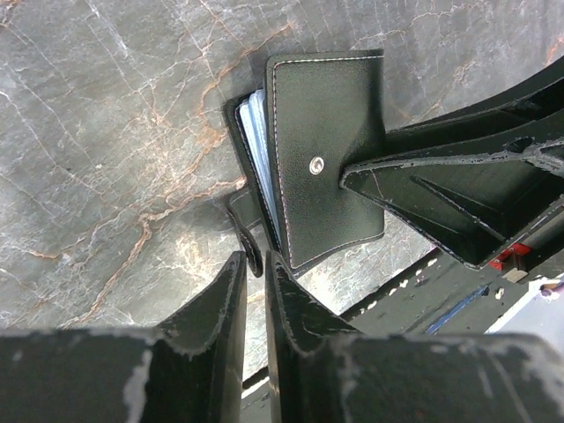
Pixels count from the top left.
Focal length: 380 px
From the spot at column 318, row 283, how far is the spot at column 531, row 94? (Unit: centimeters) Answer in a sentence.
As the crow flies, the spot at column 318, row 283 to the spot at column 531, row 94 is 14.1 centimeters.
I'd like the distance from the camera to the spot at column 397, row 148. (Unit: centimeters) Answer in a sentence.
Seen from the camera, the spot at column 397, row 148 lies at a depth of 20.1 centimeters.
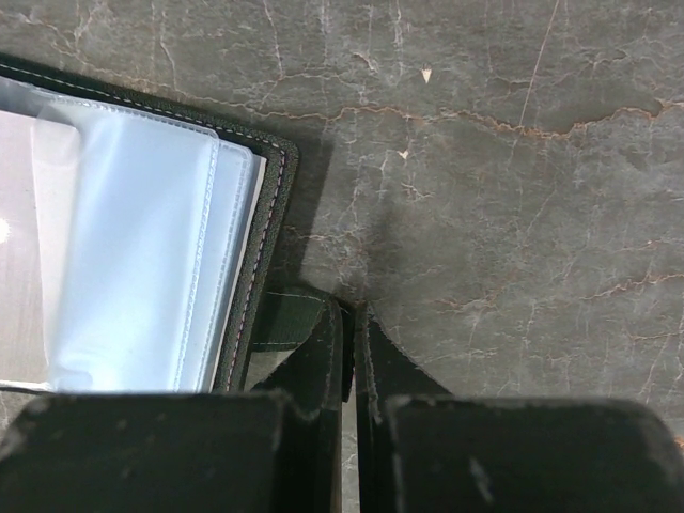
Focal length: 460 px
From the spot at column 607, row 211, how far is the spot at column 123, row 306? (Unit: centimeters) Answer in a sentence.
As the crow flies, the spot at column 607, row 211 to the spot at column 123, row 306 is 15.6 centimeters.
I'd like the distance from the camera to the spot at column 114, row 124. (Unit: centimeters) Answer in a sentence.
Seen from the camera, the spot at column 114, row 124 lies at a depth of 12.0 centimeters.
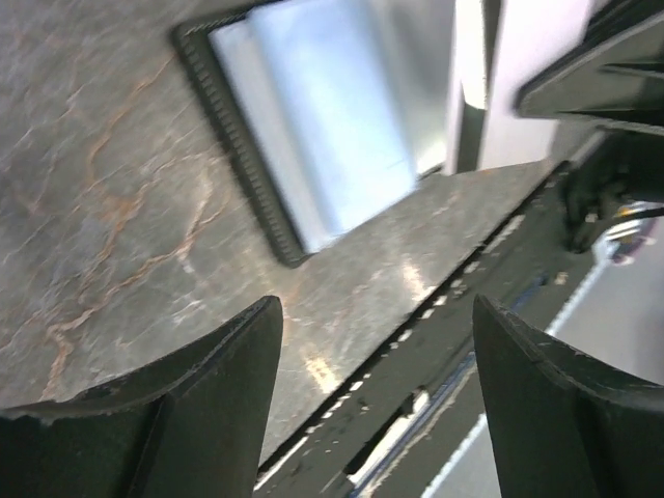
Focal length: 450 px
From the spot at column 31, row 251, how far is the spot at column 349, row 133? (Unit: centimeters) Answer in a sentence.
As the crow flies, the spot at column 31, row 251 to the spot at column 349, row 133 is 12.2 centimeters.
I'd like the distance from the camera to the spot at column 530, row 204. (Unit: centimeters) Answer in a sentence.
Seen from the camera, the spot at column 530, row 204 lies at a depth of 31.5 centimeters.
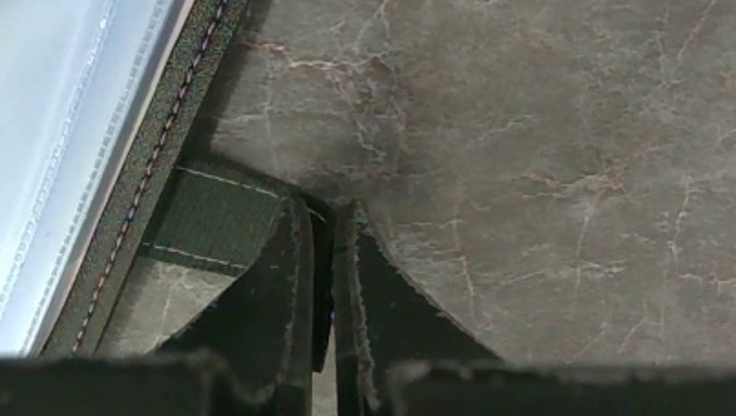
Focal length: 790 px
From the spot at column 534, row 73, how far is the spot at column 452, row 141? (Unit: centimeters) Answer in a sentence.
As the crow flies, the spot at column 534, row 73 to the spot at column 452, row 141 is 2.0 centimeters.
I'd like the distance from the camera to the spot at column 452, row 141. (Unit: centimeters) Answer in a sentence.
Seen from the camera, the spot at column 452, row 141 lies at a depth of 15.4 centimeters.
